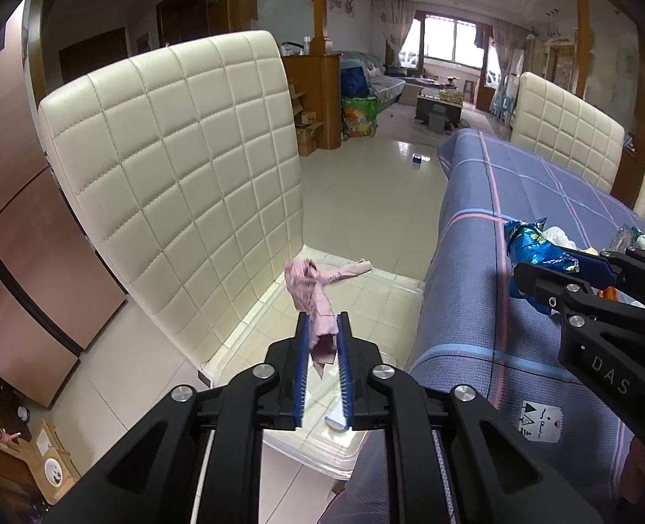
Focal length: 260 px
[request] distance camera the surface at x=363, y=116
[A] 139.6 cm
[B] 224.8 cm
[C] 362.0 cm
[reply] [B]
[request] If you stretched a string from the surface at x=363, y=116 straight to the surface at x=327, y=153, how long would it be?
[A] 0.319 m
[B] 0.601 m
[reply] [B]
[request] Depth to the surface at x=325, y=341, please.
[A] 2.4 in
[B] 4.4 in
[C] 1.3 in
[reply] [B]
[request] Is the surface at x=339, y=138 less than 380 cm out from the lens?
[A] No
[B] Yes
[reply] [B]
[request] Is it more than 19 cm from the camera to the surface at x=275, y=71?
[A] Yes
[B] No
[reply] [A]
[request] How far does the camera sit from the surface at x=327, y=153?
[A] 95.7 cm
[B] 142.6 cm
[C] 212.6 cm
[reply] [C]
